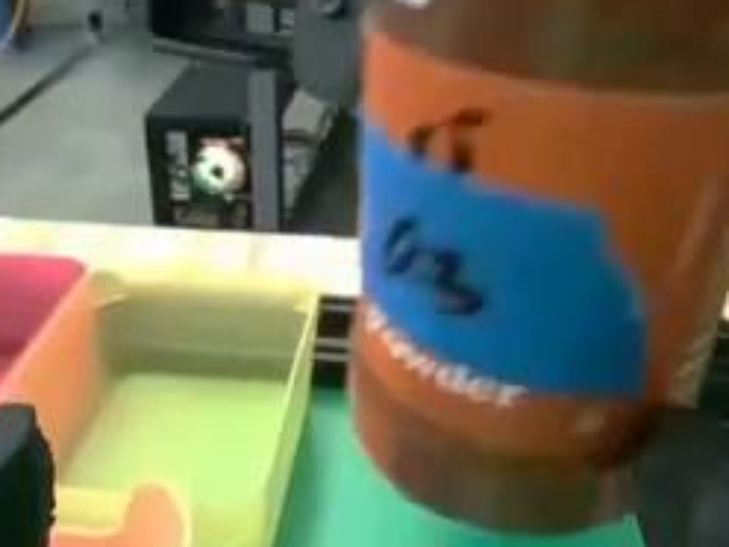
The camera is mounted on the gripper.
Distance from camera: which is greater, point <233, 516> or the brown spice jar at pixel <598, 192>? -> Point <233, 516>.
Can you see whether point <119, 163> or point <148, 457> is farther from the camera? -> Point <119, 163>.
Who's closer to the camera, point <130, 377> or point <218, 36>? -> Point <218, 36>.
